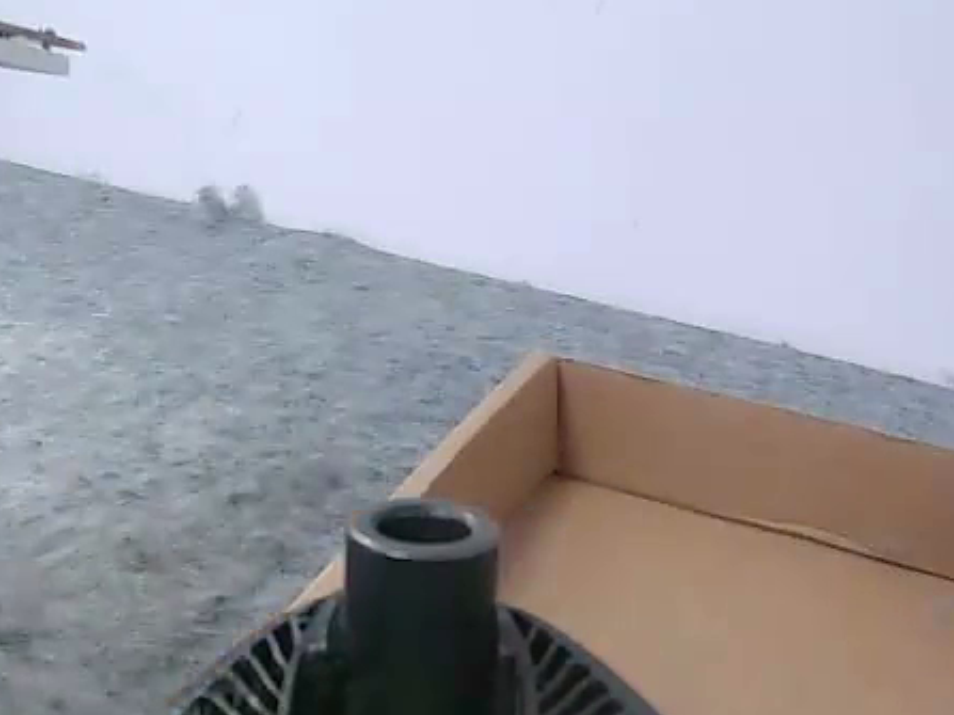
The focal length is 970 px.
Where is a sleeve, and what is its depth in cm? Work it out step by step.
Location: (419, 575)
Endpoints: (342, 660), (498, 660)
Size in the image = 498 − 342 = 156 px
Actual size ≈ 1.9 cm
Depth = focal length × actual size ÷ size in the image = 970 × 1.9 ÷ 156 = 11.8 cm
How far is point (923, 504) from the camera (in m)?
0.285
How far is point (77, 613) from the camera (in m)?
0.262
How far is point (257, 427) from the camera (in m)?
0.346
